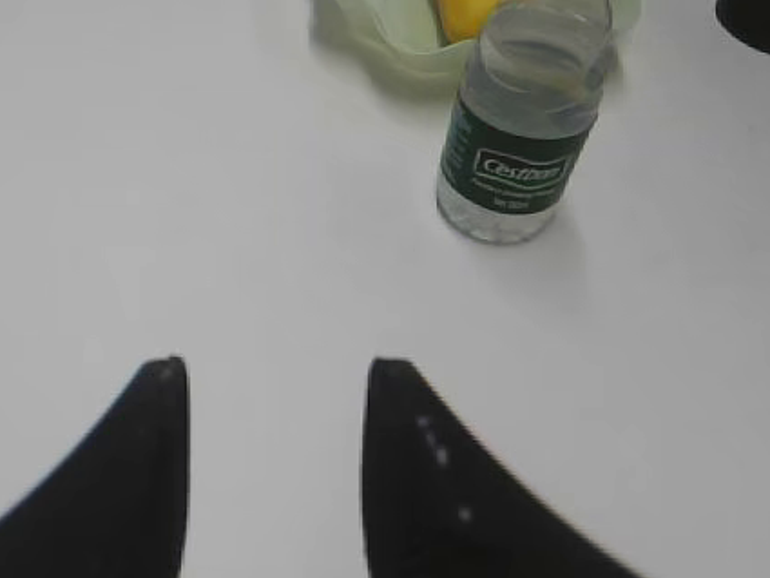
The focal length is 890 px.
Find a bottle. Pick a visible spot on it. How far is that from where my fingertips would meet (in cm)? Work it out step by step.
Where the fingertips would meet: pixel (272, 419), depth ≈ 12.0 cm
Bottle: pixel (535, 73), depth ≈ 37.9 cm
Forward = object depth − fingertip depth = 37.9 − 12.0 = 25.9 cm
Right of the fingertips ≈ 11.6 cm
Down from the fingertips ≈ -7.9 cm
Straight-line distance = √(forward² + right² + down²) = √(25.9² + 11.6² + (-7.9)²) = 29.5 cm
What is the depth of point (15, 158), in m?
0.483
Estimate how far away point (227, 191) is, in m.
0.473
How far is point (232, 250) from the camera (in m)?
0.446
